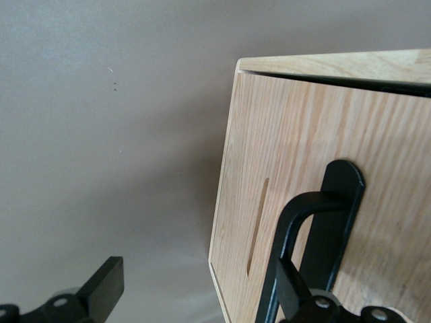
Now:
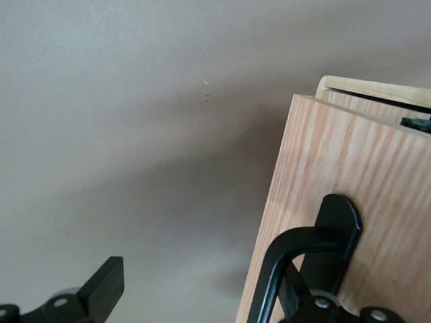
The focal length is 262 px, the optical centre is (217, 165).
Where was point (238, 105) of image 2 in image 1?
[151, 93]
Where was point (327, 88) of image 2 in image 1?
[243, 71]
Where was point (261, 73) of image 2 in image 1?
[171, 58]
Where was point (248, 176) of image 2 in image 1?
[174, 168]
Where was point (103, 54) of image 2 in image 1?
out of view
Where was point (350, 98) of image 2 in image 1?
[255, 77]
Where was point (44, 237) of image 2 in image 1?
out of view
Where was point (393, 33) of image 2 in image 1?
[306, 15]
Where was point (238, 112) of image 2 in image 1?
[152, 100]
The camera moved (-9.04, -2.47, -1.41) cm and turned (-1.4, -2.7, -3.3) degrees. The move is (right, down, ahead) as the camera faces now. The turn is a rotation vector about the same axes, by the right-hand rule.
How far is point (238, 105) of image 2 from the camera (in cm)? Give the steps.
In image 1: (151, 93)
Lens distortion: small
With the camera's turn undone = (151, 93) rotated by (1.4, 2.7, 3.3) degrees = (168, 84)
Shift in x = 168 - 238 = -70 px
Pixels from centre = 168 - 217 = -49 px
Depth = (focal length * move right - pixels from centre * move ahead) / shift = (262 * (-9.04) - (-49) * (-1.41)) / (-70) = (-2368.48 - 69.09) / (-70) = -2437.57 / (-70) = 34.8 cm
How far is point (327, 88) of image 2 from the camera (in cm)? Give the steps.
In image 1: (243, 71)
Lens distortion: small
With the camera's turn undone = (243, 71) rotated by (1.4, 2.7, 3.3) degrees = (261, 65)
Shift in x = 261 - 327 = -66 px
Pixels from centre = 261 - 217 = 44 px
Depth = (focal length * move right - pixels from centre * move ahead) / shift = (262 * (-9.04) - 44 * (-1.41)) / (-66) = (-2368.48 - (-62.04)) / (-66) = -2306.44 / (-66) = 34.9 cm
